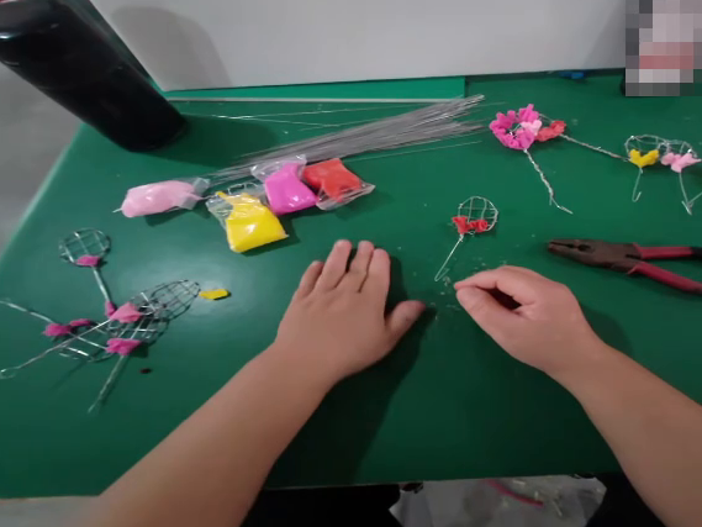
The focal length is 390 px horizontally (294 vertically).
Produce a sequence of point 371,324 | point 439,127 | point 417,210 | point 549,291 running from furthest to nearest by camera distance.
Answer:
point 439,127, point 417,210, point 371,324, point 549,291

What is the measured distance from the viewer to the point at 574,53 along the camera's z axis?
38.9cm

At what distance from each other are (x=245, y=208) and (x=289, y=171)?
6.4cm

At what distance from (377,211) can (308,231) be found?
7.2 cm

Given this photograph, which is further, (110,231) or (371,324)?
(110,231)

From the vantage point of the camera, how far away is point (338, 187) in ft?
1.257

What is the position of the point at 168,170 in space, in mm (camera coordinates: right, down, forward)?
(-195, -137, 472)

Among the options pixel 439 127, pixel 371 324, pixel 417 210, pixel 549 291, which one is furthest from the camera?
pixel 439 127

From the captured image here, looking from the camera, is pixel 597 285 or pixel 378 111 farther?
pixel 378 111

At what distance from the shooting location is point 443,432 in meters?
0.281

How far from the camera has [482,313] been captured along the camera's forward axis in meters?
0.257

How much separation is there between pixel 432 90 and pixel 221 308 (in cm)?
39.7

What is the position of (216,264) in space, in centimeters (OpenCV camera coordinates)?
(-12.1, 0.0, 40.1)

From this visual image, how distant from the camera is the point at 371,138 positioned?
0.429 m

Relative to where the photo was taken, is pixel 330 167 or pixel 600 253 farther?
pixel 330 167

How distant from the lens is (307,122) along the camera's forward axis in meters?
0.462

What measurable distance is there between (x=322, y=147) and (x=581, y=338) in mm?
361

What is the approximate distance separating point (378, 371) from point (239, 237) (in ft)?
0.671

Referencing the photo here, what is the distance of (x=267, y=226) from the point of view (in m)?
0.388

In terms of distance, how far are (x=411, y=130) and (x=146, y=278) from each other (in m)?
0.329

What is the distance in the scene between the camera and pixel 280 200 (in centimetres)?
39.2

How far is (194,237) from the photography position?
0.424 m

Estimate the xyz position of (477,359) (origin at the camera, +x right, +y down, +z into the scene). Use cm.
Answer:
(9.9, 10.0, 29.9)
